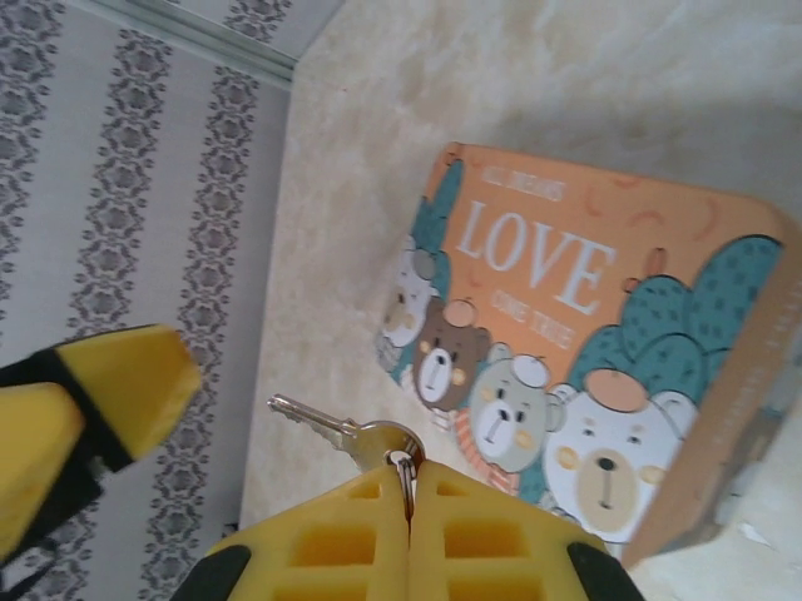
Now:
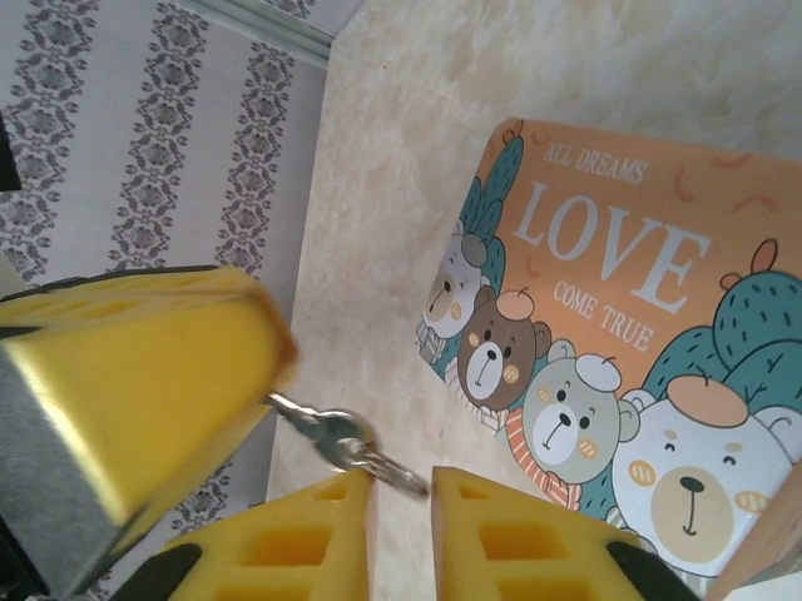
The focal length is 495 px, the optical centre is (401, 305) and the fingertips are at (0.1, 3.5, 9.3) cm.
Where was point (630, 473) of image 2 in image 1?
[558, 459]
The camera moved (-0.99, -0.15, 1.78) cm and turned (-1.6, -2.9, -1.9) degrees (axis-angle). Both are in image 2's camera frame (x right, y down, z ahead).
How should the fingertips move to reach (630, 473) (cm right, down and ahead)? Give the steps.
Match in image 1: (558, 459)
Lens distortion: small
With the camera's turn undone = (558, 459) rotated by (1.6, 2.9, 1.9) degrees = (580, 452)
Disparity in x = 580 - 630 = -50 px
Pixels from centre = 580 - 401 = 179 px
Depth = (focal length × move right - pixels from centre × move ahead) / disparity = (495 × (-0.99) - 179 × 1.78) / (-50) = (-490.05 - 318.62) / (-50) = -808.67 / (-50) = 16.2 cm
Right of the camera = (x - centre x) × depth / focal length = (630 - 401) × 16.2 / 495 = 7.5 cm
Down from the camera = (y - centre y) × depth / focal length = (473 - 305) × 16.2 / 495 = 5.5 cm
Offset = (right, down, depth) - fingertips = (7.5, 5.5, 16.2) - (0.1, 3.5, 9.3) = (7.4, 2.0, 6.9) cm
Would the fingertips close on that exact spot? no
